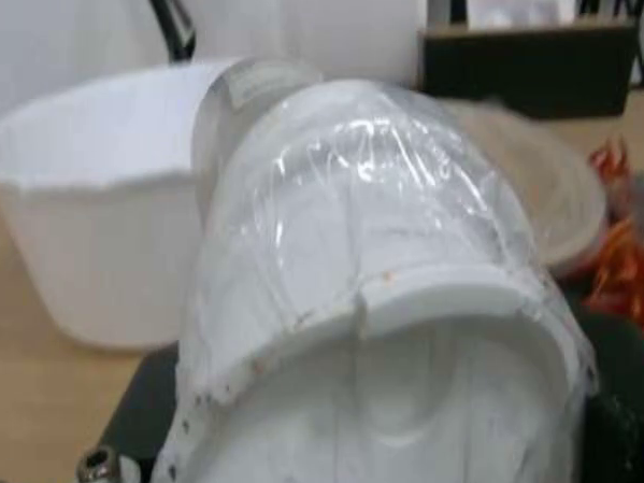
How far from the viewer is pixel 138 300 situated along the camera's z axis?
0.973 feet

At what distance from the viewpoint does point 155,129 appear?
0.45 metres

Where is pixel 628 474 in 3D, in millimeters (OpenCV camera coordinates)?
(51, 29, 83)

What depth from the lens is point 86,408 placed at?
0.929ft

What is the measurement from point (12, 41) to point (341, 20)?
0.48 m

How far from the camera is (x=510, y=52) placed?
57.6cm

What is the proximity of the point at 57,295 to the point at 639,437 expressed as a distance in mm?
305

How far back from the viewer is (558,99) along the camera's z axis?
591mm

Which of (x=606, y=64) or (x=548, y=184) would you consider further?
(x=606, y=64)

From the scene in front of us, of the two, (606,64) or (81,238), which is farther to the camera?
(606,64)

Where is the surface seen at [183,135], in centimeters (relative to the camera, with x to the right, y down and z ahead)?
(-11.8, -6.7, 45.2)

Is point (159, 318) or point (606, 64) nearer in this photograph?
point (159, 318)

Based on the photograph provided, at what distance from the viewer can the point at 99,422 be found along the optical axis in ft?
0.90

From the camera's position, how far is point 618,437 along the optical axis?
84 mm

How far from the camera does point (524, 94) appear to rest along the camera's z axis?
591mm

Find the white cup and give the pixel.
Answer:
[363, 324]

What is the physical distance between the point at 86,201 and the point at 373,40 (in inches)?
18.66

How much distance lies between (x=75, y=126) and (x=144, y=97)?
0.196 ft
